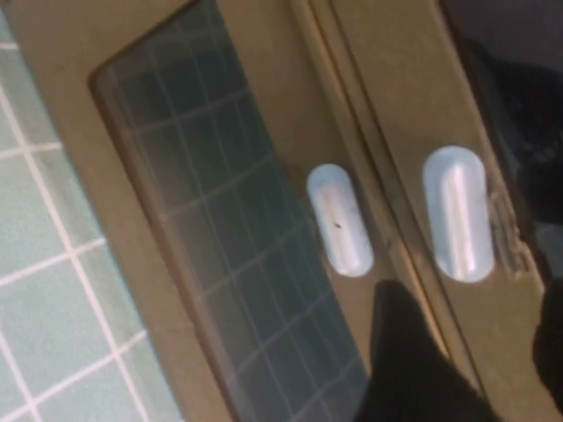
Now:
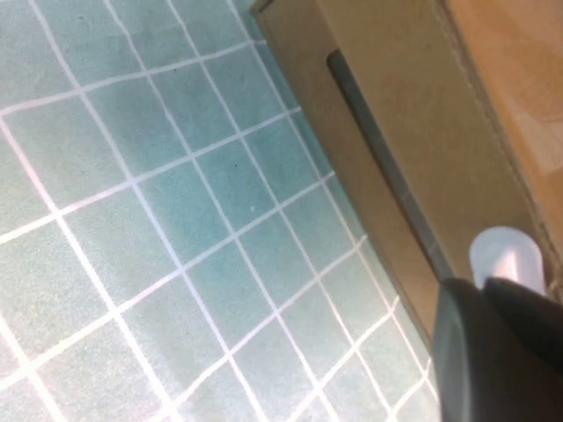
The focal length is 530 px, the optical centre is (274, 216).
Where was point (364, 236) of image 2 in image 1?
[139, 333]
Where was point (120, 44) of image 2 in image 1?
out of view
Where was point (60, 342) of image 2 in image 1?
out of view
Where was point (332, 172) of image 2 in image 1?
[100, 240]
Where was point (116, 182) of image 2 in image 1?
out of view
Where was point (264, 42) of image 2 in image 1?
[16, 48]
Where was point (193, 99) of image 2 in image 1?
out of view
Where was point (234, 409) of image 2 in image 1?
out of view
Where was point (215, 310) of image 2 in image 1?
out of view
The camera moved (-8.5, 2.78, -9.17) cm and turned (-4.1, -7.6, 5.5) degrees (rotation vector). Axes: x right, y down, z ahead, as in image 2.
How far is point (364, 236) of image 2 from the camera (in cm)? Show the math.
Match in image 1: (139, 333)
Lens distortion: small
Corrected for the turn = (139, 333) rotated by (4.1, 7.6, -5.5) degrees = (223, 300)
Parallax in x = 223 - 364 = -141 px
Pixels from centre = 223 - 274 = -51 px
Depth = (focal length * move right - pixels from centre * move ahead) / parallax = (530 * (-8.5) - (-51) * (-9.17)) / (-141) = (-4505 - 467.67) / (-141) = -4972.67 / (-141) = 35.3 cm
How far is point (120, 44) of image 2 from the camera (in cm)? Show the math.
Match in image 1: out of view, so can't triangulate
Depth by eye ≈ 27.3 cm
